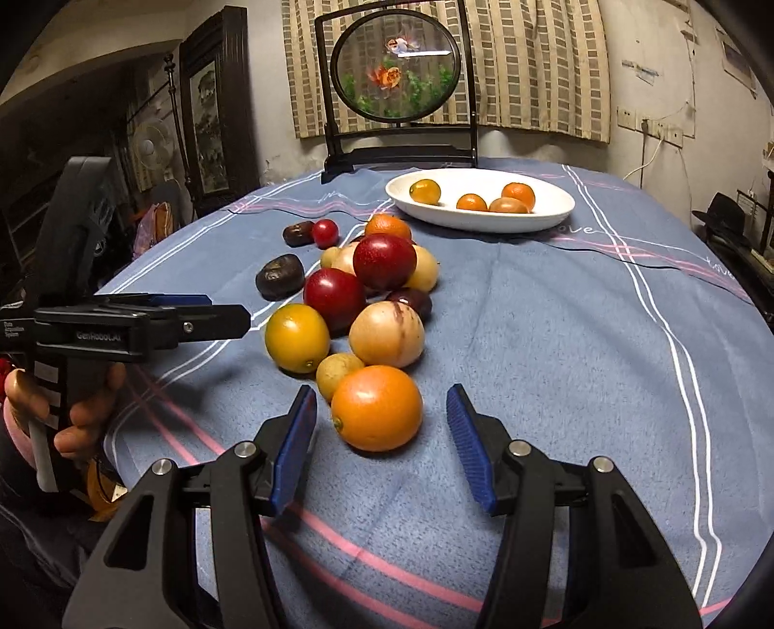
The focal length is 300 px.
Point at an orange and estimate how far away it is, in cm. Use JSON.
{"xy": [378, 409], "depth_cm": 11.0}
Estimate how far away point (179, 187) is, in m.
1.657
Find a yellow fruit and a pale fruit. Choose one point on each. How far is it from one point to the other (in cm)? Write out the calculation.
Yellow fruit: at (298, 339), depth ~ 15.4 cm
Pale fruit: at (387, 334), depth ~ 14.2 cm
Difference in the image plane ~ 4.8 cm
Depth difference = 15.4 - 14.2 = 1.2 cm
Total distance = sqrt(difference in the image plane**2 + depth difference**2) = sqrt(4.8**2 + 1.2**2) = 4.9 cm
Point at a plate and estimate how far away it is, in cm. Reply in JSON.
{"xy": [484, 223], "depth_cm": 27.4}
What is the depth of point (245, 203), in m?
0.529
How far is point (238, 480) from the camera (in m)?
0.061
